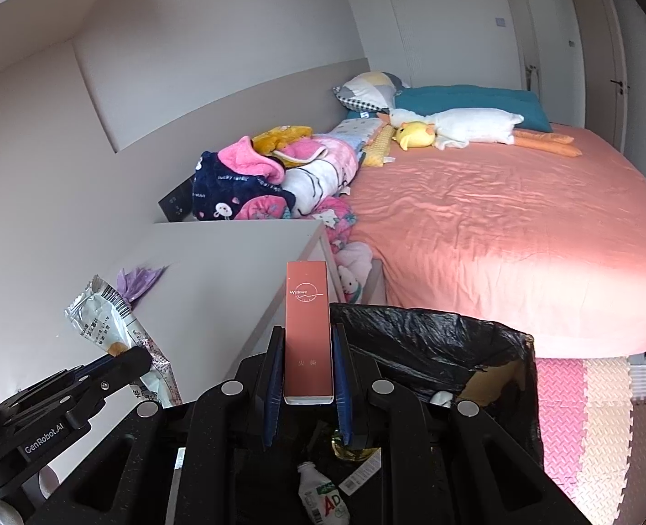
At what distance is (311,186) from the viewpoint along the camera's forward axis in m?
0.795

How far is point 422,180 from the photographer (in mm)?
1008

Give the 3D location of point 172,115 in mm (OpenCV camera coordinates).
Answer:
(-420, -418, 628)

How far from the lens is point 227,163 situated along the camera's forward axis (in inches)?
25.30

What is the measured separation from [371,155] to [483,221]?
632 mm

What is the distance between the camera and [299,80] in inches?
47.13

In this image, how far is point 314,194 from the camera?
80.0cm

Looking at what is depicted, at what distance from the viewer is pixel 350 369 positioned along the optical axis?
8.9 centimetres

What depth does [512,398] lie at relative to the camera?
292 mm

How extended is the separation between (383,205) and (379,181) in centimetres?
18.7

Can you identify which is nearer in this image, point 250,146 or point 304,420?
point 304,420

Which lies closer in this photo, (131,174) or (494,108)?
(131,174)

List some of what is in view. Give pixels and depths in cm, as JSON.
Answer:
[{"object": "pink sheet", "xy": [514, 232], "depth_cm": 69.2}, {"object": "slim coral-red box", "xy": [309, 323], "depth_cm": 11.4}, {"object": "white bottle", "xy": [325, 501], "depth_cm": 32.0}, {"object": "black bag", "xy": [445, 337], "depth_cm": 34.4}]

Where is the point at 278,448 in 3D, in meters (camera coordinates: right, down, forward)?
(-0.060, 0.266, 0.333)

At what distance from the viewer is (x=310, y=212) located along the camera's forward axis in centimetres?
81.7

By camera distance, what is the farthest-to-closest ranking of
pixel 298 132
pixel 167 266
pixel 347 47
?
pixel 347 47, pixel 298 132, pixel 167 266

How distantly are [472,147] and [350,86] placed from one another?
0.891 meters

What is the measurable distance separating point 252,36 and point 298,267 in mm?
1200
